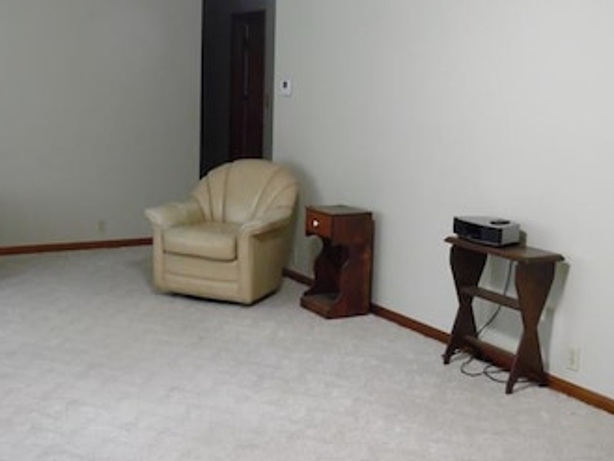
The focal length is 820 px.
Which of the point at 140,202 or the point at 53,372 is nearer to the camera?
the point at 53,372

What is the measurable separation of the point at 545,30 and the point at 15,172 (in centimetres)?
423

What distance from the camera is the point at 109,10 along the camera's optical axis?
6.53m

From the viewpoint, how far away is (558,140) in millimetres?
3861

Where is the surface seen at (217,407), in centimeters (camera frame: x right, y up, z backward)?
(-39, -76, -353)

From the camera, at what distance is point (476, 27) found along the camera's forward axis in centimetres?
427

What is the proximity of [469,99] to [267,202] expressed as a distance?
5.51 ft

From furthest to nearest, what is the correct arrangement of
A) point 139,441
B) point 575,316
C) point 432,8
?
point 432,8
point 575,316
point 139,441

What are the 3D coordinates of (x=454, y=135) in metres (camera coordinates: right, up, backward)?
(0.79, 0.51, -4.46)

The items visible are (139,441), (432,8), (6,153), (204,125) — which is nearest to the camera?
(139,441)

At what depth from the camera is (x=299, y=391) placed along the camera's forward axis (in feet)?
12.4

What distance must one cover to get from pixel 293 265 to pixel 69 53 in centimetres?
248

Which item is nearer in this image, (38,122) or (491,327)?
(491,327)

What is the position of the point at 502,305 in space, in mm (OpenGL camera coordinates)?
(920, -351, -3940)

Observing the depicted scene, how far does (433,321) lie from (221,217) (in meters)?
1.76

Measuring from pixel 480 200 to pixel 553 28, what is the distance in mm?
940

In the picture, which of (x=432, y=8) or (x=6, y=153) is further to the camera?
(x=6, y=153)

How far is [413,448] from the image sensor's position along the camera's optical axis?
3.22 meters

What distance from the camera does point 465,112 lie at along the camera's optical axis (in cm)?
438

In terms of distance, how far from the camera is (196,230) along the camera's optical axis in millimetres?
5210

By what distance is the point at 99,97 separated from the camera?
21.7 ft

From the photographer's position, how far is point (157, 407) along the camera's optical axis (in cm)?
350

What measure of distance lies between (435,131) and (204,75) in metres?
4.63
